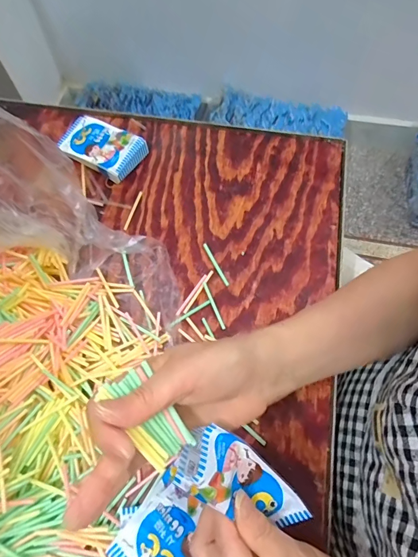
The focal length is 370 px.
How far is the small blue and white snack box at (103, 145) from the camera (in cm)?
52.7
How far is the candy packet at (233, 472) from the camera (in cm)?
26.5
